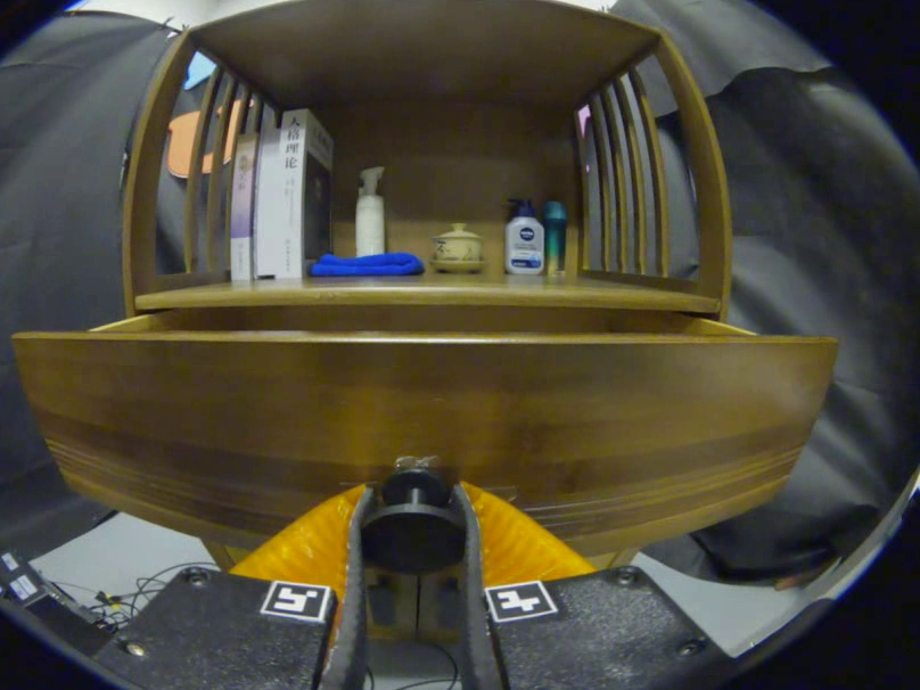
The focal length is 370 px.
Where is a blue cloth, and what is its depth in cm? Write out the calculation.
Position in the image: (392, 262)
Edges: (312, 266), (421, 263)
Size in pixels = √((421 − 312)² + (266 − 263)²) = 109 px
Actual size ≈ 15.2 cm
Depth = focal length × actual size / size in pixels = 370 × 15.2 / 109 = 51.6 cm
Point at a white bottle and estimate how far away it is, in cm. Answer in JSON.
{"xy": [371, 205], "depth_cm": 56.5}
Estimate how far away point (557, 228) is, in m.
0.575
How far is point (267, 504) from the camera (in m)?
0.151
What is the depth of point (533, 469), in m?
0.146
